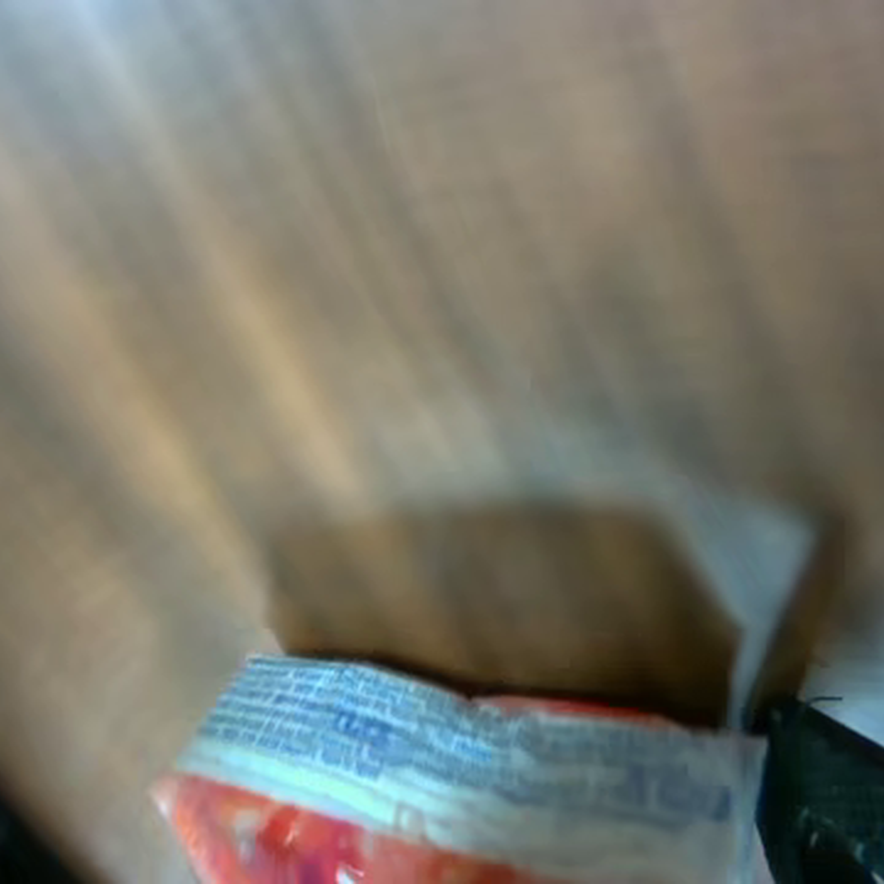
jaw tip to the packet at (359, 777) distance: 0.8cm
